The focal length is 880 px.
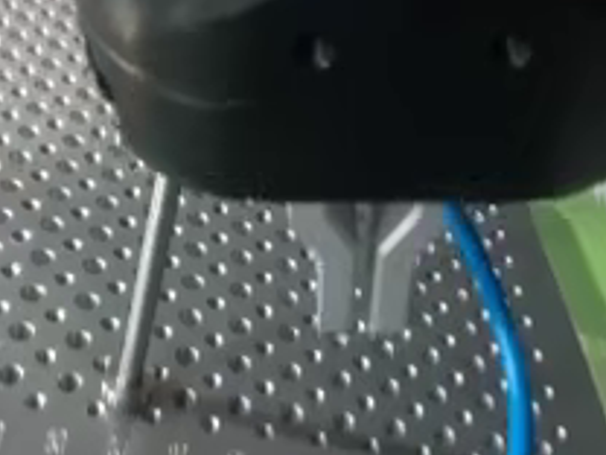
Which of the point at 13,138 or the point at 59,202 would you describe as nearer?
the point at 59,202

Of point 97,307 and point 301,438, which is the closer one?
point 301,438

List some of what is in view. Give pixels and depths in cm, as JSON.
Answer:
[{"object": "slim metal upright post", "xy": [141, 287], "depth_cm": 27.7}]

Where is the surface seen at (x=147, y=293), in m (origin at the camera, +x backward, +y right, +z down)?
(-0.279, -0.049, 0.021)

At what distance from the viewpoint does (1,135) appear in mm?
400

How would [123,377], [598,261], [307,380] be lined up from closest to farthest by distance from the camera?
[123,377] → [307,380] → [598,261]

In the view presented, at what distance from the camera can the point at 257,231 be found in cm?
39.6

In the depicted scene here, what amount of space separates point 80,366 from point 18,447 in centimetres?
4.0

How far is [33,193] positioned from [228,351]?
0.369ft

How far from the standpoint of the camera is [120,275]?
35.3cm

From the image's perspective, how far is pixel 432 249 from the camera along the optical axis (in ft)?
1.385

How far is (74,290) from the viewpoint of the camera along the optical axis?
1.117 ft

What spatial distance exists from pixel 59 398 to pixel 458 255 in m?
0.204

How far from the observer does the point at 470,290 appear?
40.4 centimetres

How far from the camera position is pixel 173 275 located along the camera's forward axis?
0.361 m

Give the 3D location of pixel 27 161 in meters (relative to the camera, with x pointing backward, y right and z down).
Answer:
(-0.394, -0.122, -0.029)

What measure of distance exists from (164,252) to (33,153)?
6.11 inches

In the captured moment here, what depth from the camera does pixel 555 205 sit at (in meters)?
0.477
